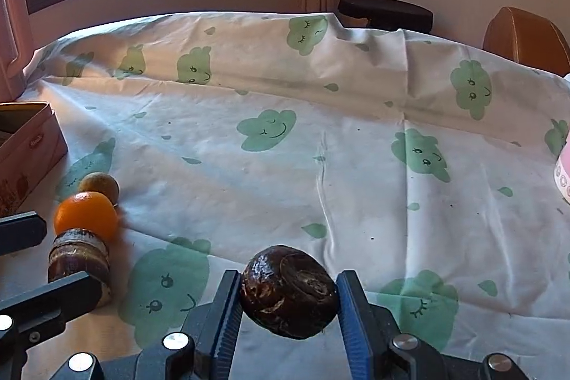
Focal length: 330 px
Operator: Suppose I flip the picture like a mirror. Where does the dark brown wrinkled fruit near (287, 292) land relative to the small fruit near (91, 211): right or left?
Robot: Left
Operator: After a horizontal flip of the picture, which one should I tell a viewer is the leftmost, the dark brown wrinkled fruit near (287, 292) or the small fruit near (91, 211)?
Robot: The dark brown wrinkled fruit
Operator: Which direction should the dark brown wrinkled fruit near (287, 292) be pushed, toward the camera or away from the camera, so it ends up the same distance from the lens as the small fruit near (91, 211)?
Robot: Away from the camera
Operator: Is it false that the small fruit near (91, 211) is closer to the camera than the dark brown wrinkled fruit near (287, 292)?
Robot: Yes
